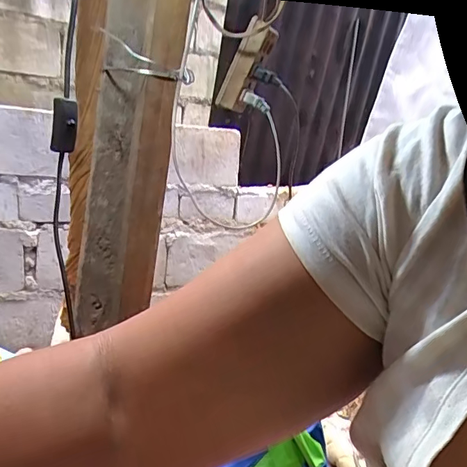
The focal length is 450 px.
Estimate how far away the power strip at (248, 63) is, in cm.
52.8
